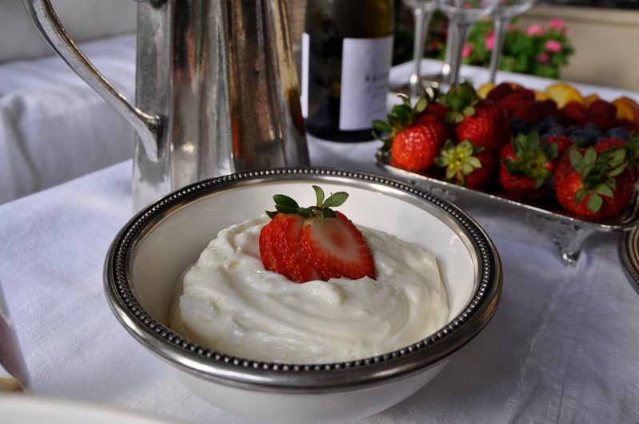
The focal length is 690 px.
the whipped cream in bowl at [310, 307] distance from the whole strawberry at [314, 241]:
3.2 cm
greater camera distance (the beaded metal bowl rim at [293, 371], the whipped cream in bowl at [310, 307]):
The whipped cream in bowl
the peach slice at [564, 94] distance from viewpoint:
58.1 cm
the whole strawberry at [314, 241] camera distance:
31.7 cm
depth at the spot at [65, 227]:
41.3 cm
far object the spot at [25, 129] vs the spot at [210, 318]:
The spot at [25, 129]
